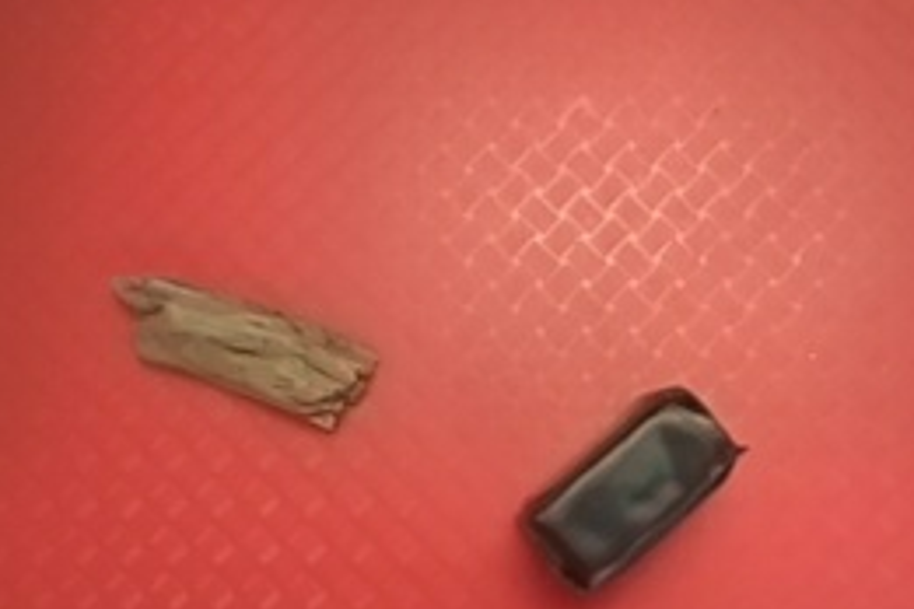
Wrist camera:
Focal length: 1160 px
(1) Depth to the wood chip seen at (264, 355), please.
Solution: about 27.3 centimeters
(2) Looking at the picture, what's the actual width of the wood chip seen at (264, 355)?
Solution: about 2.1 centimeters
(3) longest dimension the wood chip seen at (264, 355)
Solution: about 6.4 centimeters
